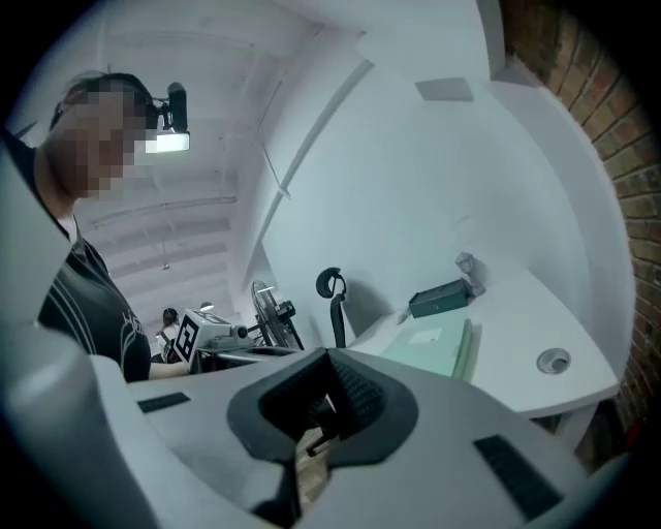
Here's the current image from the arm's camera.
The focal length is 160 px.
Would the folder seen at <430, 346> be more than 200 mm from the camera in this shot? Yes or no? yes
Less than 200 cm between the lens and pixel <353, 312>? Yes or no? yes
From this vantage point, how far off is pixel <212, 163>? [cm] 177.6 cm
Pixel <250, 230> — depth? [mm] 2225 mm
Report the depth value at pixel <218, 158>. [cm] 175.2 cm
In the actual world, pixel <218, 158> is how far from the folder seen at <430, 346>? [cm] 304.2 cm
